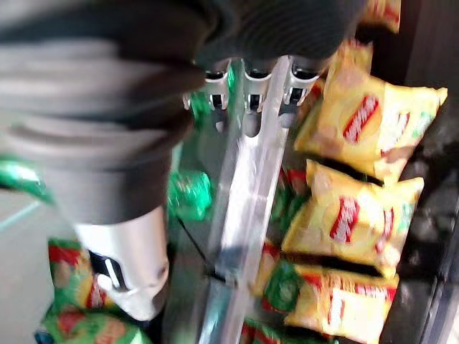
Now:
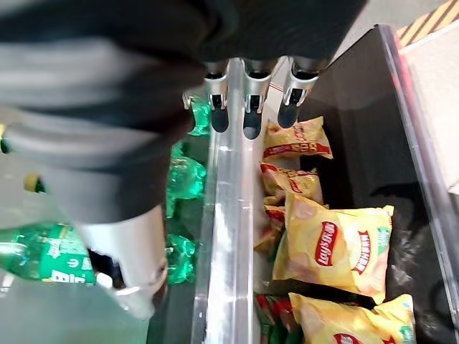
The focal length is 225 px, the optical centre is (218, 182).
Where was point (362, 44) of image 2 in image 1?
out of view
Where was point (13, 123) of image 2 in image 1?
on the gripper
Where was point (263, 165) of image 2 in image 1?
hidden
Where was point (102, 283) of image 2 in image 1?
on the gripper
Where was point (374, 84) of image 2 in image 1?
out of view
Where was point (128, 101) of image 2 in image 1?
on the gripper
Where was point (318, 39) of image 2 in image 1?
on the gripper
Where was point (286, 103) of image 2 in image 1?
on the gripper
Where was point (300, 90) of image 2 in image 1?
on the gripper
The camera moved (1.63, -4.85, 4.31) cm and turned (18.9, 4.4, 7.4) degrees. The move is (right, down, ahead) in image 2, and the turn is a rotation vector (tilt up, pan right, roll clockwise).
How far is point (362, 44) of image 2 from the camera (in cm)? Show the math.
Same point in image 1: out of view, so can't triangulate
Depth by eye ≈ 58.1 cm
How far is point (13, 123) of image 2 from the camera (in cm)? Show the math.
Same point in image 1: it moves with the camera, so can't triangulate
Depth by eye ≈ 5.1 cm
